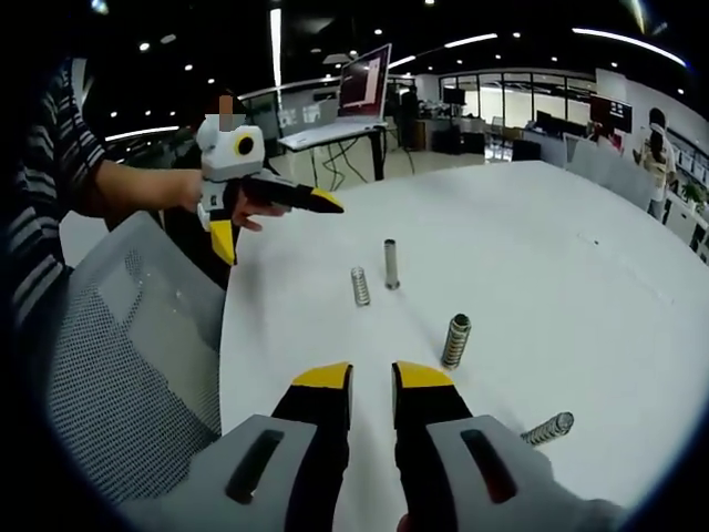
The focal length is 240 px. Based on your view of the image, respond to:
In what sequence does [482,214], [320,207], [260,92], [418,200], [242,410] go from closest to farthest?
[242,410], [320,207], [482,214], [418,200], [260,92]

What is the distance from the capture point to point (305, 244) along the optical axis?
374 mm

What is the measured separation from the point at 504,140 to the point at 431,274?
514.8cm

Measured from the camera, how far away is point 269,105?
3969 millimetres

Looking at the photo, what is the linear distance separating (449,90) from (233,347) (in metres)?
5.117

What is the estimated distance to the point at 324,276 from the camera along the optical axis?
11.71 inches

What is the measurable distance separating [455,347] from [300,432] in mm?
135

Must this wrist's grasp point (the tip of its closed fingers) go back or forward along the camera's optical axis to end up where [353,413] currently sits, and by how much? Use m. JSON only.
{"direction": "forward", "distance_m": 0.026}

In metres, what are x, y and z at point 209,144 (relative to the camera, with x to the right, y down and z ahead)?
(-0.158, -0.121, 0.180)

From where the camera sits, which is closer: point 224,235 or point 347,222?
point 224,235

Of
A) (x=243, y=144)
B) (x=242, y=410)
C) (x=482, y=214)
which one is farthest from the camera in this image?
(x=482, y=214)

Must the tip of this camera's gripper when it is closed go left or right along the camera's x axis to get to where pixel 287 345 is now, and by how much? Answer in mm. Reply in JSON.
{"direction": "left", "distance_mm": 80}

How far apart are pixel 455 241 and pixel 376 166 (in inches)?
24.30

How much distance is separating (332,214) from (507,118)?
5341mm

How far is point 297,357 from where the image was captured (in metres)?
0.201

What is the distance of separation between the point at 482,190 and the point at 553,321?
1.323 ft

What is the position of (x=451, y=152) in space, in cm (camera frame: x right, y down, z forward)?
(176.3, -224.2, 415.0)

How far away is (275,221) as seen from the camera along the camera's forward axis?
47.5 cm

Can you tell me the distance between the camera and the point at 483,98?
3841mm

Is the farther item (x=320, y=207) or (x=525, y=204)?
(x=525, y=204)

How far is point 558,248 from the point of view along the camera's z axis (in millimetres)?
278

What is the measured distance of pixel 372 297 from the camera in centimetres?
25.6

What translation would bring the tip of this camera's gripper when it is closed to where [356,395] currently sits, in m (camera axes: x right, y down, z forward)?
(-0.010, 0.043, 0.040)

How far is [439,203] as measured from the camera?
44.7 cm

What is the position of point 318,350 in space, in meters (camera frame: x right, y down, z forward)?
(-0.042, 0.081, 0.205)

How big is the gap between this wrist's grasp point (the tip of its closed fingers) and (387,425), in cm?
5.9

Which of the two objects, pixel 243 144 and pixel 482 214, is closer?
pixel 243 144
